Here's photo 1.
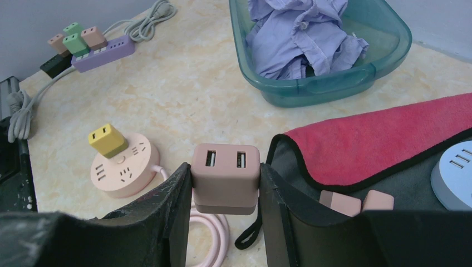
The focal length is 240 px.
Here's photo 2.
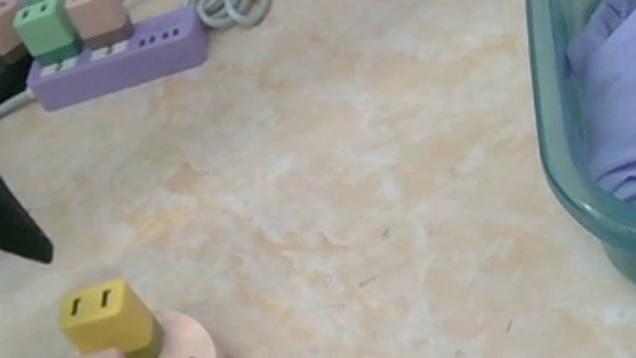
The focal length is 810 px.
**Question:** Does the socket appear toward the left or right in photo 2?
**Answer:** left

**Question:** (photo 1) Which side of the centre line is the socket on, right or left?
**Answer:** left

